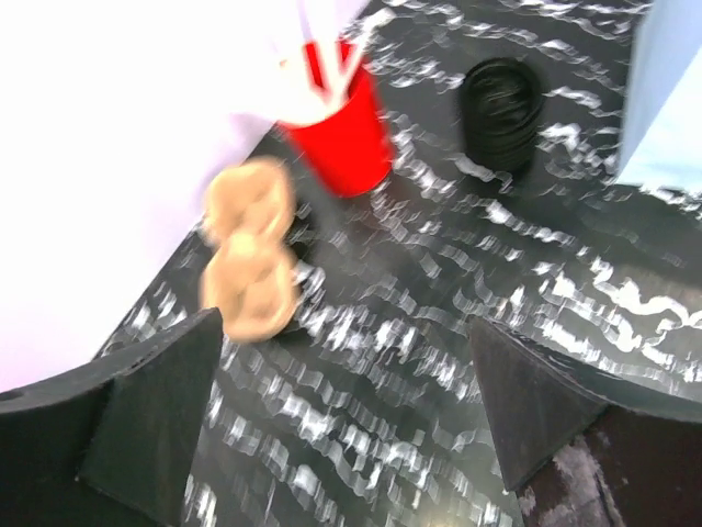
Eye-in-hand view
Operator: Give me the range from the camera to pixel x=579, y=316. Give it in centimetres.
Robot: 44.3 cm
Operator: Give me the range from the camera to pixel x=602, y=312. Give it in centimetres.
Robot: 43.9 cm
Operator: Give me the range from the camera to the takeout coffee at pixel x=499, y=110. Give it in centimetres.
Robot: 45.2 cm
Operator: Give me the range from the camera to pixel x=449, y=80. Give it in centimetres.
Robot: 56.7 cm
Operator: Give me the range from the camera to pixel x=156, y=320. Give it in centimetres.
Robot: 58.0 cm
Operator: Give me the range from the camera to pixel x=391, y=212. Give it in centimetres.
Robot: 53.4 cm
